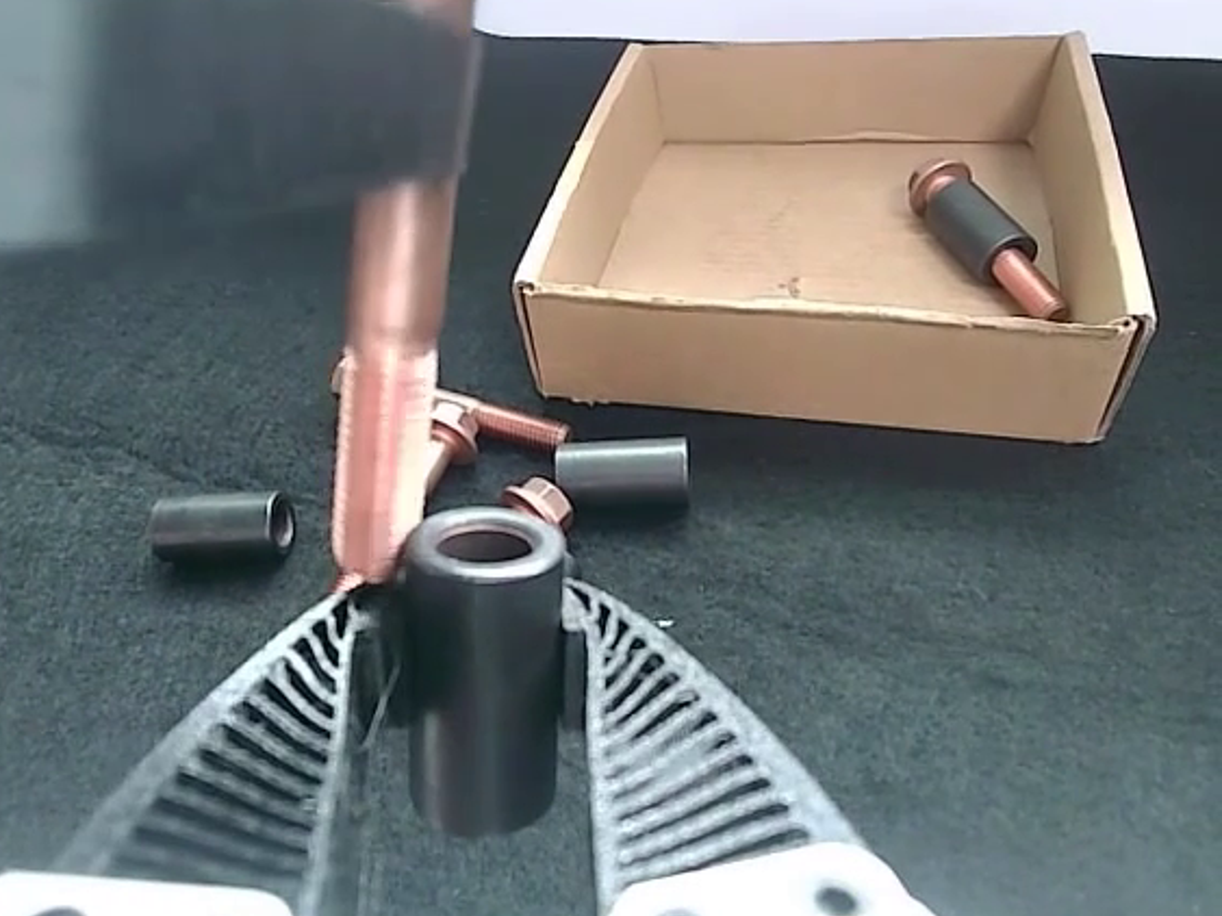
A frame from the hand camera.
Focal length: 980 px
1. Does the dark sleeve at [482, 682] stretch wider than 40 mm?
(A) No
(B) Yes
(A)
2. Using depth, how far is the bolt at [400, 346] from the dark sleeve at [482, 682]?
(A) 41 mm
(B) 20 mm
(A)
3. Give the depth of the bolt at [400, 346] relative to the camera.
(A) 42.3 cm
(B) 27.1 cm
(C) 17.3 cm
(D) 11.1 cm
(D)
